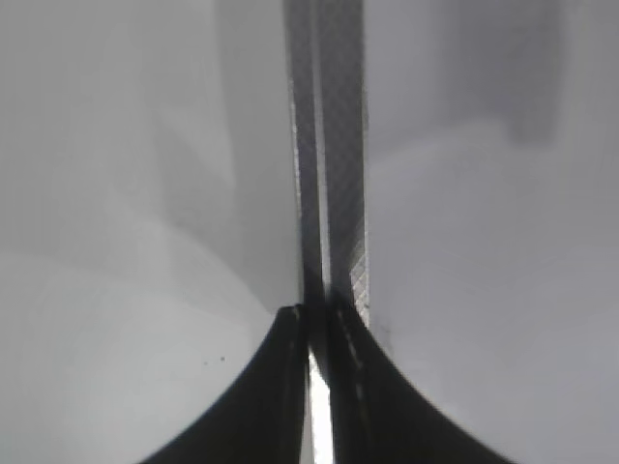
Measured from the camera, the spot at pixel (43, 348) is 13.4 centimeters away.
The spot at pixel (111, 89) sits 11.4 centimeters from the camera.
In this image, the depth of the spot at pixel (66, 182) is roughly 12.1 centimeters.
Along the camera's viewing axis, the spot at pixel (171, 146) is 11.7 centimeters out.
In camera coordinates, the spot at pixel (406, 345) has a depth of 12.8 centimeters.
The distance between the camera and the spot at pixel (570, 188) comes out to 11.4 centimeters.
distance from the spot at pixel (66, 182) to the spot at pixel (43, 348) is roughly 4.9 centimeters
